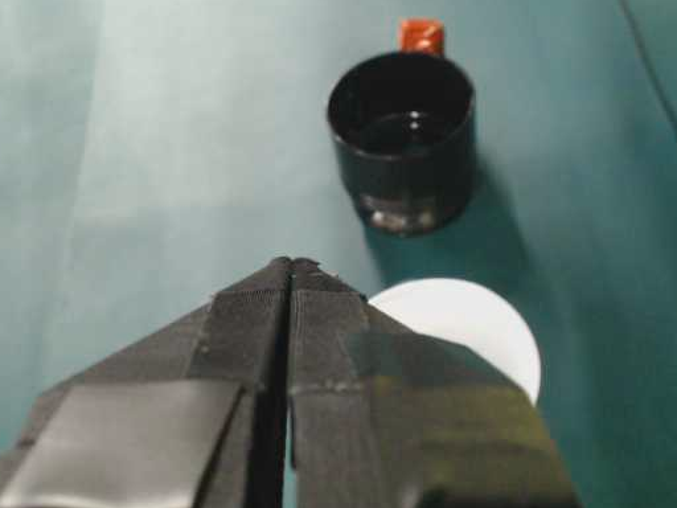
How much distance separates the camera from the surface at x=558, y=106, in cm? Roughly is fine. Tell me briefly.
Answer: Somewhere near 47 cm.
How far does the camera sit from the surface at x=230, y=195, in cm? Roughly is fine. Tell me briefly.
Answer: Looks like 47 cm.
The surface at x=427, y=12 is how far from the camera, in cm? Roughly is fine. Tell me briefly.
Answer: Somewhere near 54 cm.
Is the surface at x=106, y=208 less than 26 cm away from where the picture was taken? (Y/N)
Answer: N.
